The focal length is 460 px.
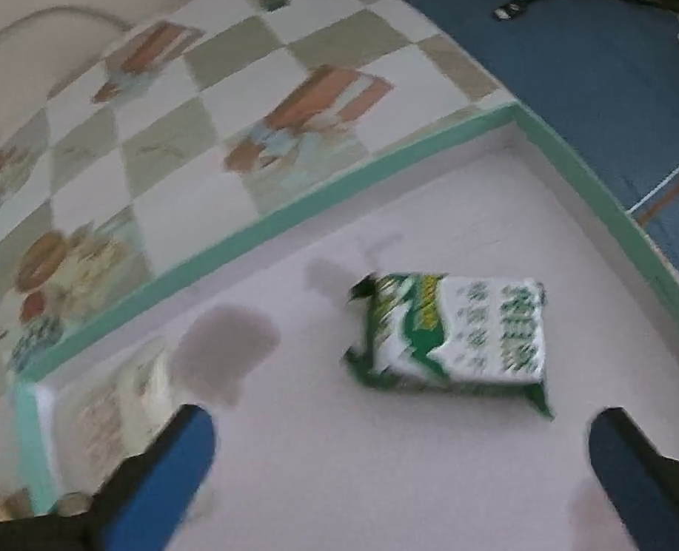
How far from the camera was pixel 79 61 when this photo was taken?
0.356 metres

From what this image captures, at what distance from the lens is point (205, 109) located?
0.280 m

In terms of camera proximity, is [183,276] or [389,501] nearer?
[389,501]

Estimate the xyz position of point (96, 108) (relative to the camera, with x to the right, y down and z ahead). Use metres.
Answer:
(-0.202, -0.134, 0.317)

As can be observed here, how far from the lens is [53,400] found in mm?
210

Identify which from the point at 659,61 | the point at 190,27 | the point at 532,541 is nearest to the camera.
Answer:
the point at 532,541

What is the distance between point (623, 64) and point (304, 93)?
0.684 feet

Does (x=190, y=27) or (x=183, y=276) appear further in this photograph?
(x=190, y=27)

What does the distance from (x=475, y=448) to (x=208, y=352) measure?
12.7 centimetres

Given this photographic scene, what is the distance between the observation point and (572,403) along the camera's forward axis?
163 millimetres

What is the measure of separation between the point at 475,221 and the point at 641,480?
0.502 ft

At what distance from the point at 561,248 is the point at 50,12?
0.450 m

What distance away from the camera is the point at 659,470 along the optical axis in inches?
2.54

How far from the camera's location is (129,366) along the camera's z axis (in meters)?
0.204

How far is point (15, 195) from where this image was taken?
0.995 ft

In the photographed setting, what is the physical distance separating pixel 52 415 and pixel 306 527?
151 millimetres

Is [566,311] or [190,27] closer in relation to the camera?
[566,311]

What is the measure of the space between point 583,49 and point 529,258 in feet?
0.551

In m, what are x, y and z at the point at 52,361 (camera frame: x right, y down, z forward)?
(-0.151, 0.044, 0.201)

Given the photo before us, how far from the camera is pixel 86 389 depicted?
0.683 ft

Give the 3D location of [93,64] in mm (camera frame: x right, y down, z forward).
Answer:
(-232, -190, 343)

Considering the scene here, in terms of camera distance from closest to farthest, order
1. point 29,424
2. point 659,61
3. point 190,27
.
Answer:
point 29,424 < point 659,61 < point 190,27

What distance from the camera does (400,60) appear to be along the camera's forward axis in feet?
0.853
